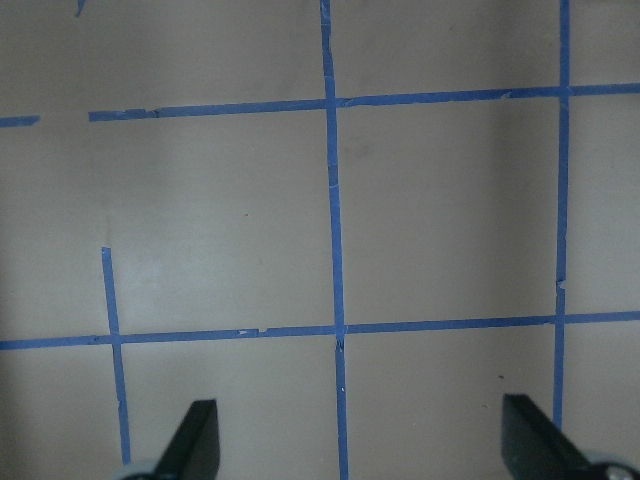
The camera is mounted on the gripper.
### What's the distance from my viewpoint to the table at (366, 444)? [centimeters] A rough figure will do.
approx. 52 cm

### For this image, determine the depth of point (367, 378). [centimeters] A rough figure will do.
approx. 51 cm

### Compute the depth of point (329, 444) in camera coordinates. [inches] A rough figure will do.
approx. 21 in

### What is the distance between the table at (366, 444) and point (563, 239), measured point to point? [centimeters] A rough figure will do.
approx. 31 cm

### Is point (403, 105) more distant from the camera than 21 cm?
yes

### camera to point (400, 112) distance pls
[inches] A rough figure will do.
approx. 19 in

